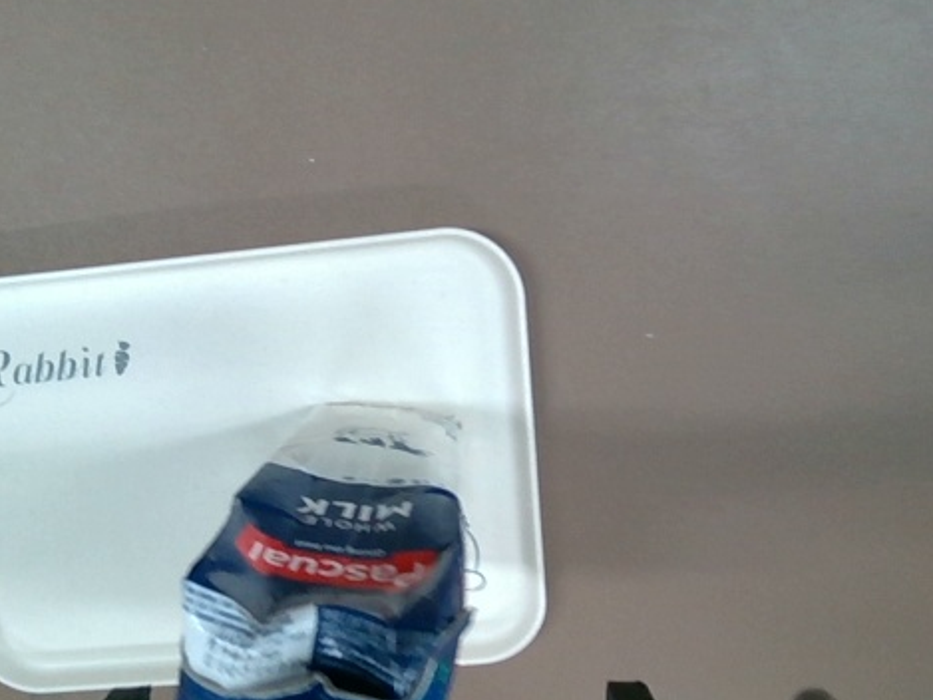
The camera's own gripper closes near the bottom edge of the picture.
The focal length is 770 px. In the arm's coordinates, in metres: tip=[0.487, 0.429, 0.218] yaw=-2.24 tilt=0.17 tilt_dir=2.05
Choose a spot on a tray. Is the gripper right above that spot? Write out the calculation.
Tray: at (88, 496)
Going straight down, the gripper lands at: (393, 629)
Offset right in the picture ~ -0.173 m
Offset up in the picture ~ -0.039 m, after correcting for the viewing angle (in raw pixels, the point is above the landing spot)
Picture right, in the arm's axes = (cos(yaw), sin(yaw)) = (cos(-2.24), sin(-2.24)) = (-0.620, -0.784)
Picture up, in the arm's axes = (-sin(yaw), cos(yaw)) = (0.784, -0.620)
Move = offset right * picture right + offset up * picture up = -0.173 * (-0.620, -0.784) + (-0.039) * (0.784, -0.620) = (0.077, 0.160) m
Goal = tip + move = (0.487, 0.429) + (0.077, 0.160) = (0.564, 0.589) m
Distance to move = sqrt(0.077**2 + 0.160**2) = 0.178 m
Lined up (within 0.02 m)? 0.178 >= 0.02, so no
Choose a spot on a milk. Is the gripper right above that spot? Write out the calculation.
Milk: at (325, 615)
Going straight down, the gripper lands at: (393, 629)
Offset right in the picture ~ -0.016 m
Offset up in the picture ~ 0.005 m
Picture right, in the arm's axes = (cos(yaw), sin(yaw)) = (cos(-2.24), sin(-2.24)) = (-0.620, -0.784)
Picture up, in the arm's axes = (-sin(yaw), cos(yaw)) = (0.784, -0.620)
Move = offset right * picture right + offset up * picture up = -0.016 * (-0.620, -0.784) + 0.005 * (0.784, -0.620) = (0.014, 0.009) m
Goal = tip + move = (0.487, 0.429) + (0.014, 0.009) = (0.501, 0.438) m
Distance to move = sqrt(0.014**2 + 0.009**2) = 0.017 m
Lined up (within 0.02 m)? 0.017 < 0.02, so yes
